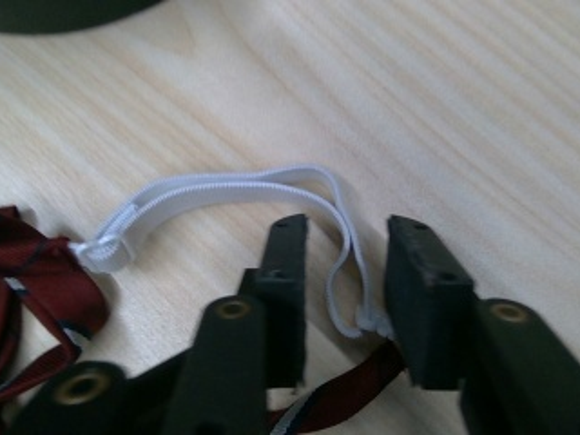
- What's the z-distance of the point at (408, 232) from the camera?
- Approximately 8.3 cm.
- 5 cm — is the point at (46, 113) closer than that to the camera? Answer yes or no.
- No.
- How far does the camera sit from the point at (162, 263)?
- Approximately 11.5 cm.
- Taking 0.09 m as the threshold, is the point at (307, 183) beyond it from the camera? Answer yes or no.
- Yes.
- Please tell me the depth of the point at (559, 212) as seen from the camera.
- Approximately 11.2 cm.
